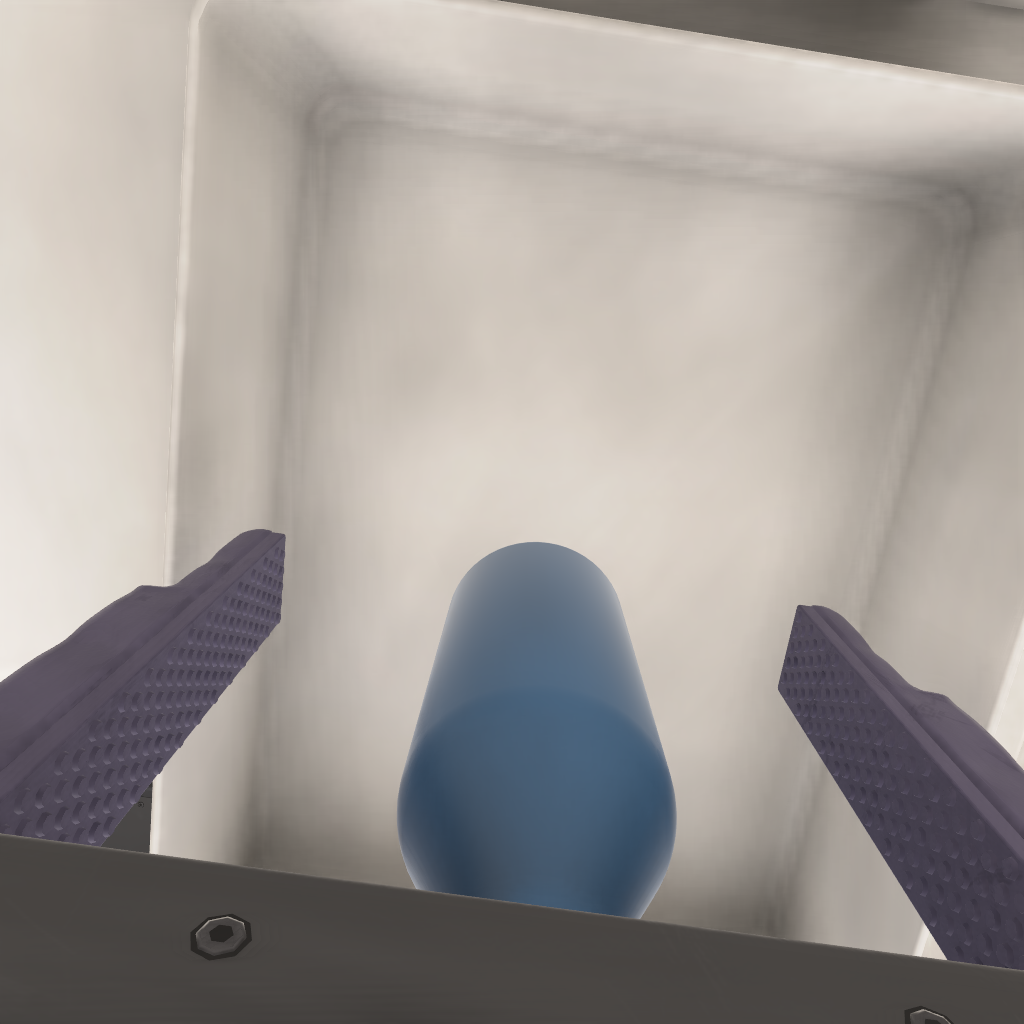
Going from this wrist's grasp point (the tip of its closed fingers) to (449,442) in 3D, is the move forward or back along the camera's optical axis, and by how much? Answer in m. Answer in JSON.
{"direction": "forward", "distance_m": 0.067}

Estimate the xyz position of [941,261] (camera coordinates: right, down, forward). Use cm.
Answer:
(13.5, -7.9, 25.5)

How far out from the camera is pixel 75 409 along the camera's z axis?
27.8cm

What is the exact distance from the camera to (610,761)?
11.4 centimetres

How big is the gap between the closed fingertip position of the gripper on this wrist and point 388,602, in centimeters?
9.6

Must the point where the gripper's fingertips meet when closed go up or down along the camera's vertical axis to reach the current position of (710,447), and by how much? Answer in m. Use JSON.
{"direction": "up", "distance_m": 0.047}

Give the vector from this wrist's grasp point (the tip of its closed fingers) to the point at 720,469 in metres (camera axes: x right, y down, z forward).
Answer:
(0.064, -0.040, 0.067)

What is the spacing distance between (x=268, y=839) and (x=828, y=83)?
0.306m

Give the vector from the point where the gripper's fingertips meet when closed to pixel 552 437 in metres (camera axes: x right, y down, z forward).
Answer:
(0.008, -0.051, 0.065)

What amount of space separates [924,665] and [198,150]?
0.240m

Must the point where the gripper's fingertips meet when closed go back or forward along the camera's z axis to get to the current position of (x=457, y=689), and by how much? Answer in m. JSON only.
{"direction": "back", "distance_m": 0.076}

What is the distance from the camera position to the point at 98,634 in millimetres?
136

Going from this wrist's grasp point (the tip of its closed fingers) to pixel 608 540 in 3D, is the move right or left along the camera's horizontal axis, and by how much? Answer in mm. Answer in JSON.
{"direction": "right", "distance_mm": 27}

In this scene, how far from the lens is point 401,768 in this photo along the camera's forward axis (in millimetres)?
304

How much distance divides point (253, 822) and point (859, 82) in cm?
30.3

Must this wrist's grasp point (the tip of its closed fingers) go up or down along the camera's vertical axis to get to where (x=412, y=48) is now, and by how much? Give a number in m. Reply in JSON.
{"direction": "up", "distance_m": 0.141}

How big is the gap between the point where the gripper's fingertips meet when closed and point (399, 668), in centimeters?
10.4

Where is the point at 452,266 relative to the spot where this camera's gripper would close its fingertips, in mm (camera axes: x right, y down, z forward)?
(-25, -104, 53)

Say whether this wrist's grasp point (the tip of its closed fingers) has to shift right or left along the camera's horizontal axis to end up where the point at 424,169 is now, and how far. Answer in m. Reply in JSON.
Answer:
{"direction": "left", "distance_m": 0.033}

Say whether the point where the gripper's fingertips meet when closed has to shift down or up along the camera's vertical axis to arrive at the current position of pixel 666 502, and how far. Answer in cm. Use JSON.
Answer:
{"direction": "up", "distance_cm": 2.9}
